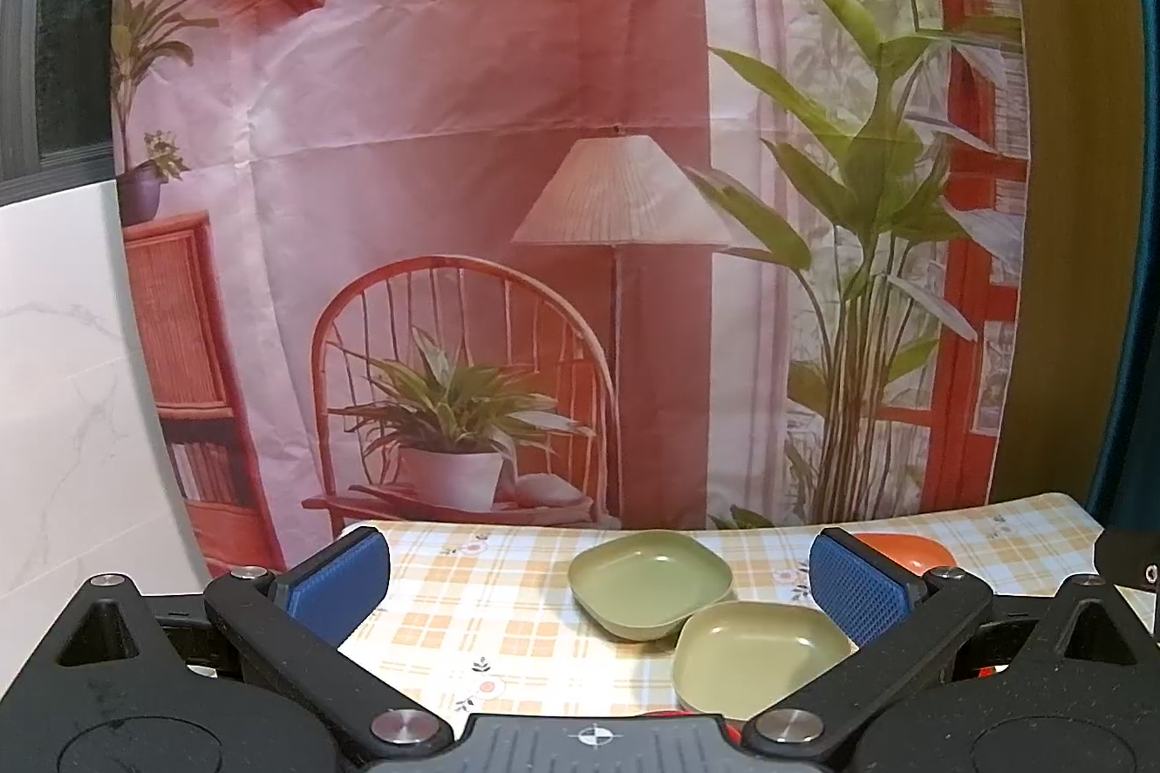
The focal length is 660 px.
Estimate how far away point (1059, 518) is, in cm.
60.7
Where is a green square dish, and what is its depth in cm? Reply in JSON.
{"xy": [641, 583], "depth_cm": 59.3}
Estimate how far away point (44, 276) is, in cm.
70.1
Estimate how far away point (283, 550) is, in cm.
86.4
